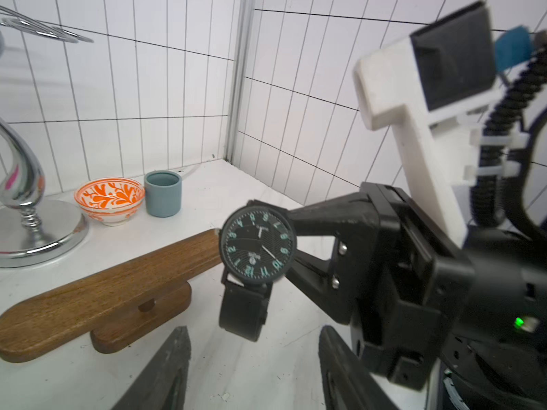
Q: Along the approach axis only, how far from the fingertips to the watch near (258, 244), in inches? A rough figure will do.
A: about 1 inch
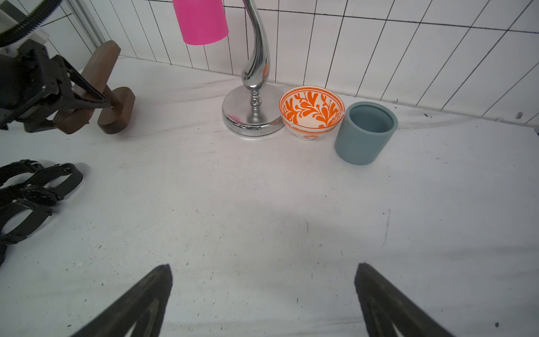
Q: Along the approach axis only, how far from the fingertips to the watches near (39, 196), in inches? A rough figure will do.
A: about 7 inches
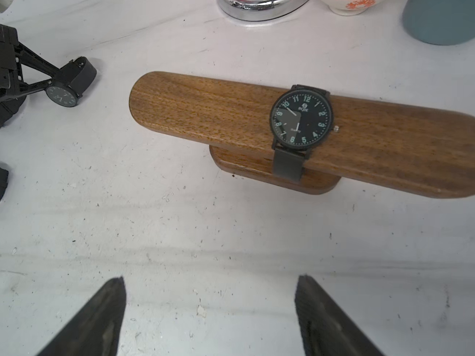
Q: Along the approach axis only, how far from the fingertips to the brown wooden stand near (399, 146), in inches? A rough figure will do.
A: about 3 inches
